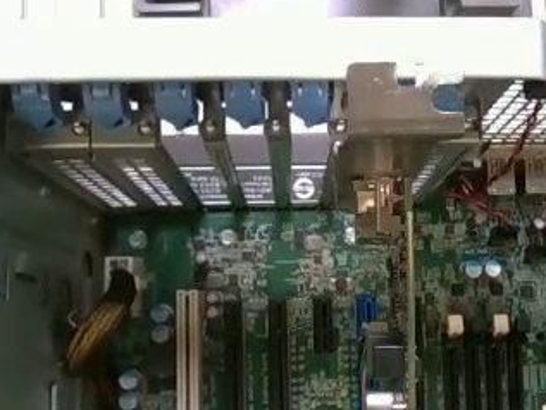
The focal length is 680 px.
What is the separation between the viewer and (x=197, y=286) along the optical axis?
320 millimetres

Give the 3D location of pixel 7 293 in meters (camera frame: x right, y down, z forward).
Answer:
(-0.084, 0.029, 0.221)

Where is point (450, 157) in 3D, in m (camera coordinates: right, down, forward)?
(0.062, -0.016, 0.234)

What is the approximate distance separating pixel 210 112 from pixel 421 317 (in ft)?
0.50

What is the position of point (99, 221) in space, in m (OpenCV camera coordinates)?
(-0.080, 0.008, 0.322)

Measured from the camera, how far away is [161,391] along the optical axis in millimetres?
309

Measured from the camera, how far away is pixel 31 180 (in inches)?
9.60

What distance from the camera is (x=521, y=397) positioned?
299 mm

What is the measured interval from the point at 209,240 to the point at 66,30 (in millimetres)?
160

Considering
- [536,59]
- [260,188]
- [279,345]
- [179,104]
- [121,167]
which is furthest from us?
[279,345]

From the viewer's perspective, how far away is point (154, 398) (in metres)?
0.31

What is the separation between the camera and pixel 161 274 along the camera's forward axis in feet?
1.06

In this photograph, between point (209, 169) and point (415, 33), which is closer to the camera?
point (415, 33)

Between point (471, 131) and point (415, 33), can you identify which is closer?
point (415, 33)

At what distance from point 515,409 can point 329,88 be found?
0.19 metres

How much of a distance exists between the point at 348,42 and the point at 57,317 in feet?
0.53

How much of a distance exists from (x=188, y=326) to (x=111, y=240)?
5.8cm

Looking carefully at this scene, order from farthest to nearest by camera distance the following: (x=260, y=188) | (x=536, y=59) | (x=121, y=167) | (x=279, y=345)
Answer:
(x=279, y=345) > (x=260, y=188) > (x=121, y=167) > (x=536, y=59)

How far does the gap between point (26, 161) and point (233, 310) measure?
0.12 meters

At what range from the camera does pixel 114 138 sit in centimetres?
21.9

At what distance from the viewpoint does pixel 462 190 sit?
31.5 cm

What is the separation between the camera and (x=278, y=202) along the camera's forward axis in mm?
314

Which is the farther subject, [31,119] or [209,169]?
[209,169]
